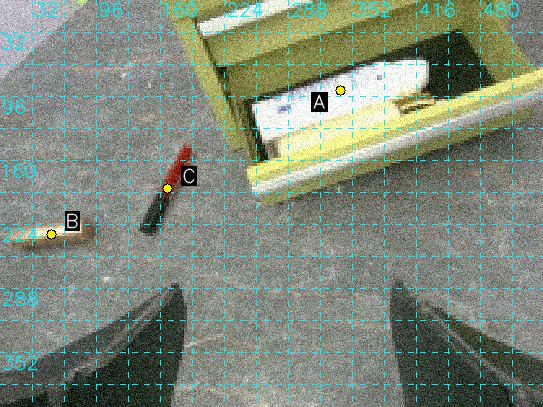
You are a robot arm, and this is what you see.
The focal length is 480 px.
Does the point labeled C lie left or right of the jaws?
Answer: left
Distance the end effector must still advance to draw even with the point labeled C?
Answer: ~249 mm
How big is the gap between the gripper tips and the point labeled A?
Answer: ~301 mm
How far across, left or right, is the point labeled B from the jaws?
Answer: 224 mm left
